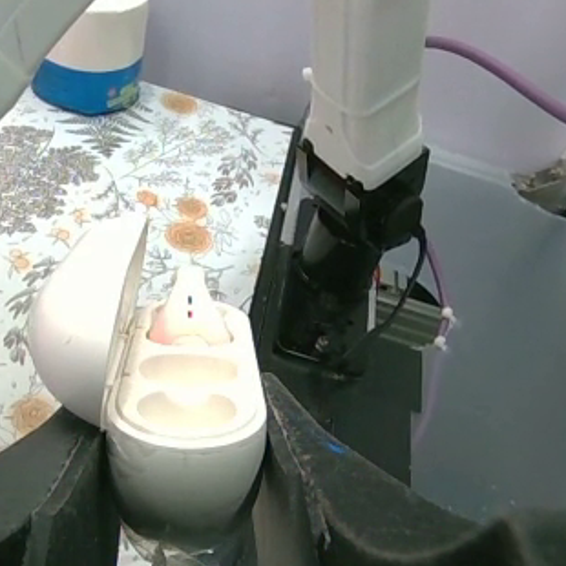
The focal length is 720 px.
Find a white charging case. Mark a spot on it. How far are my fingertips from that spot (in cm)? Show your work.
Where the fingertips would meet: at (187, 385), depth ≈ 14.9 cm
White charging case: at (178, 409), depth ≈ 10.3 cm
Ahead = object depth - fingertip depth = 10.3 - 14.9 = -4.6 cm
Right of the fingertips ≈ -0.1 cm
Down from the fingertips ≈ -0.2 cm
Total distance = √(ahead² + right² + down²) = √((-4.6)² + (-0.1)² + (-0.2)²) = 4.6 cm
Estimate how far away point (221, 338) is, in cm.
12.4
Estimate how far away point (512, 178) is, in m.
0.794
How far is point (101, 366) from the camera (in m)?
0.100
